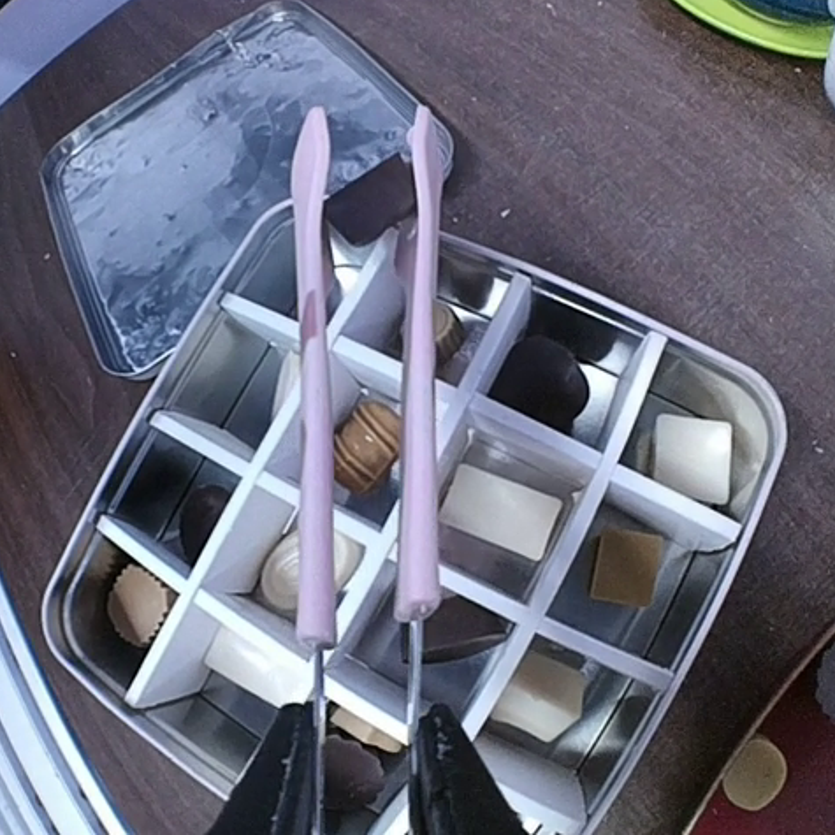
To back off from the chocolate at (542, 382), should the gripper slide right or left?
Left.
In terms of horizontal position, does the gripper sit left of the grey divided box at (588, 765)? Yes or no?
Yes.
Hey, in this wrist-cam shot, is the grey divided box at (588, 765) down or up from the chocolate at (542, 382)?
Down.
